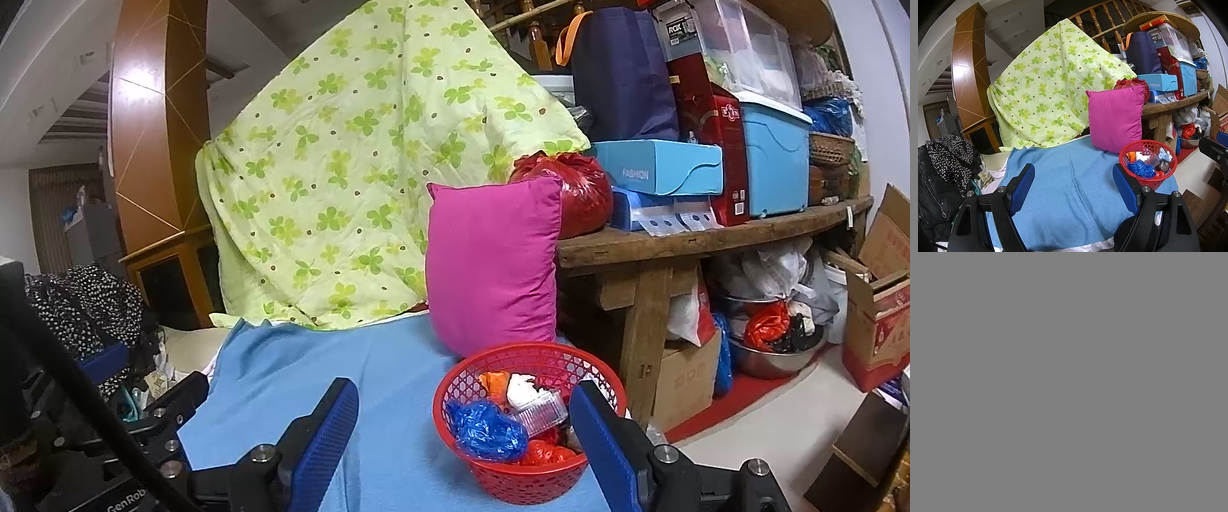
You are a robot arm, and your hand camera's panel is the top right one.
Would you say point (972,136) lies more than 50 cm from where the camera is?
yes

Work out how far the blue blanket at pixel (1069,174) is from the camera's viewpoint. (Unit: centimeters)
60.9 cm

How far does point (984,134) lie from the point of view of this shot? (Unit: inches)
39.6 in

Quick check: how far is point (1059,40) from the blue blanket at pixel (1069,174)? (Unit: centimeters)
134.8 cm

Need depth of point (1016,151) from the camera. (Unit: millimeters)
886 mm

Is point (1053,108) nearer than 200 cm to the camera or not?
yes

